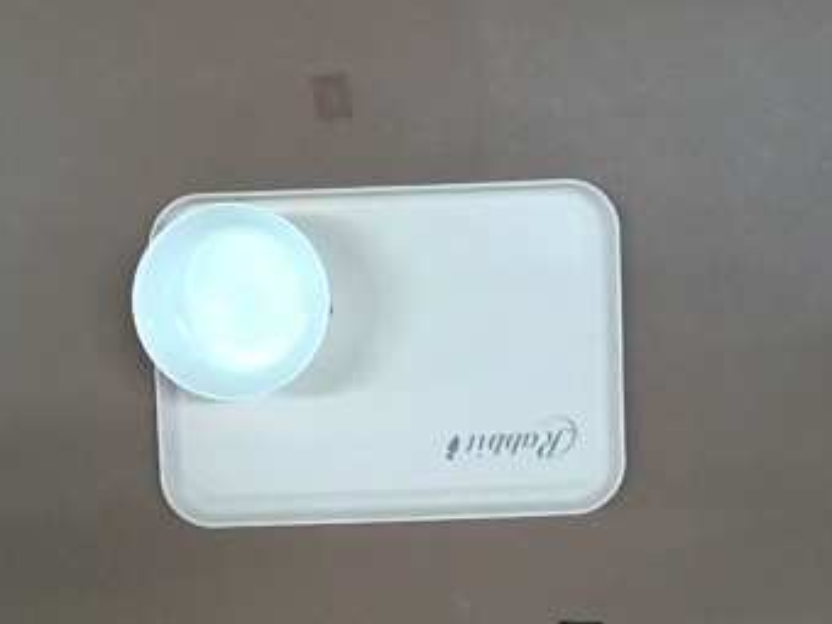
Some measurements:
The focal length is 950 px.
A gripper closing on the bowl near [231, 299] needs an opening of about 12.0 cm.
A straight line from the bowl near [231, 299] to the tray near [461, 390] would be 16.2 cm long.
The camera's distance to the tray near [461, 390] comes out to 62.7 cm.
